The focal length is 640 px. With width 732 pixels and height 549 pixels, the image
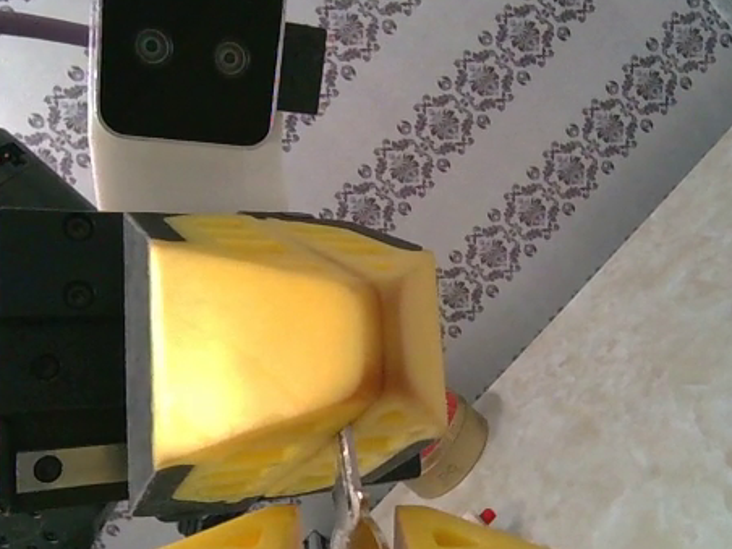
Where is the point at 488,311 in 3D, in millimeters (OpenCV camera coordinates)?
(132, 41, 698)

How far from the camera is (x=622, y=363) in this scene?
50.3 centimetres

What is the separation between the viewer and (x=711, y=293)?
18.85 inches

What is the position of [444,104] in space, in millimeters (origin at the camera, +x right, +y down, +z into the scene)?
(79, -173, 658)

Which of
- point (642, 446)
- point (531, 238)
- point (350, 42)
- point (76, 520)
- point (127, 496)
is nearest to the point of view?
point (127, 496)

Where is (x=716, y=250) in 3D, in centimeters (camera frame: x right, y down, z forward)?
(27.8, -1.9, 51.2)

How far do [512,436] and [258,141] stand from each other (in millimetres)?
449

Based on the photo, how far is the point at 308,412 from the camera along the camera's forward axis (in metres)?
0.080

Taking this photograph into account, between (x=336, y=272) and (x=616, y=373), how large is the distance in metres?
0.466

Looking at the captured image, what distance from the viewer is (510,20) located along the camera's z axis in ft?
2.144

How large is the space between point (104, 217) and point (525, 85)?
59.9cm

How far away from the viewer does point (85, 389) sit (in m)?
0.138

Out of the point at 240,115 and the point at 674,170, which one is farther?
the point at 674,170

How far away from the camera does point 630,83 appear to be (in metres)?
0.680

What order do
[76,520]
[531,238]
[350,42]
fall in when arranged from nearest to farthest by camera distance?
[76,520]
[350,42]
[531,238]

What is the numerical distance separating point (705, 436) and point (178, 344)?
0.391 metres

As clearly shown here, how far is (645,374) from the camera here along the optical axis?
1.549ft

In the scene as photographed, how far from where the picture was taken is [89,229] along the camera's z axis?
14.0cm

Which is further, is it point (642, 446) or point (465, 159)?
point (465, 159)

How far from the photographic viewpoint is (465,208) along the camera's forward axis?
2.225 ft

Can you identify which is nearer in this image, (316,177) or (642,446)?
(642,446)
